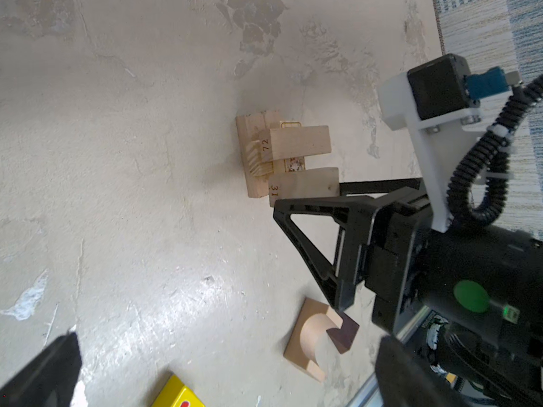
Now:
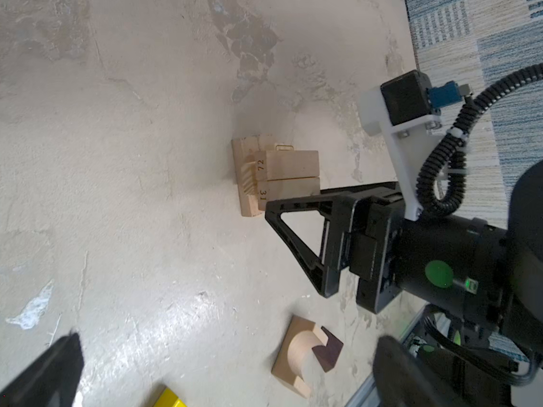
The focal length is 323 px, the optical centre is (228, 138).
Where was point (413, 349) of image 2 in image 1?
[433, 329]
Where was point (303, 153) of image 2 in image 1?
[312, 129]
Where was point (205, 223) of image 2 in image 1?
[209, 205]
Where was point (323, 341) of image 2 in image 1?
[337, 323]
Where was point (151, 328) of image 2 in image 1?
[154, 315]
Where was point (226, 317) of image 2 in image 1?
[234, 301]
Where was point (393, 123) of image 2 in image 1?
moved
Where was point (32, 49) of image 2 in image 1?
[12, 26]
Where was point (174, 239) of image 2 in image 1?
[176, 223]
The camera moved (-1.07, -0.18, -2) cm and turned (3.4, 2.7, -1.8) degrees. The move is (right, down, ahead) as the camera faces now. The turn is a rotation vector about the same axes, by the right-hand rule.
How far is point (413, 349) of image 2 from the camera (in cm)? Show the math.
In image 1: (433, 329)
Lens distortion: small, but non-square pixels can throw off triangulation
Depth by eye ≈ 50.9 cm
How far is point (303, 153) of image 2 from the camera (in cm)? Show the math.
In image 1: (312, 129)
Lens distortion: small
With the camera's turn undone = (312, 129) rotated by (-3.4, -2.7, 1.8) degrees = (296, 151)
Shift in x = 296 - 303 = -7 px, too small to triangulate
Depth by eye ≈ 31.3 cm
